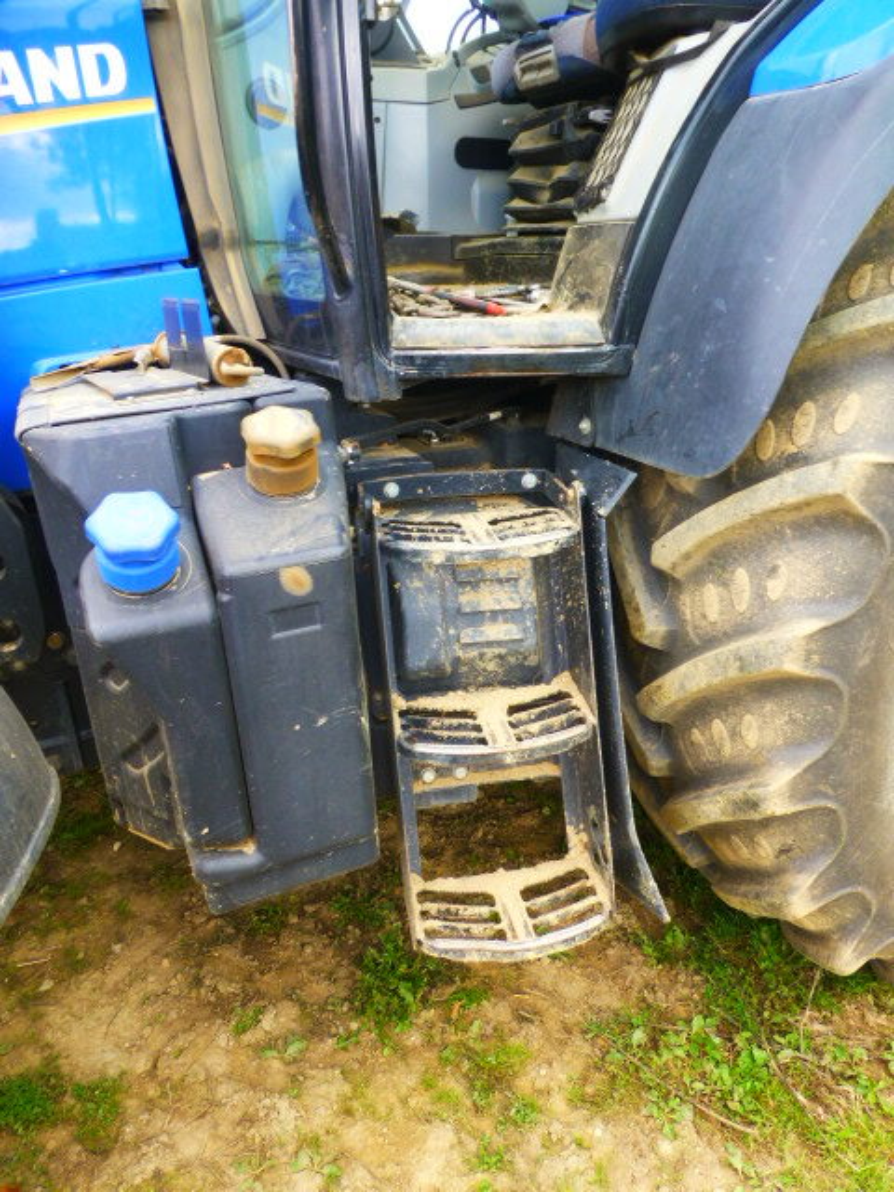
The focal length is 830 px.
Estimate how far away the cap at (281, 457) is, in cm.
116.5
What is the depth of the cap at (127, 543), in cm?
106.0
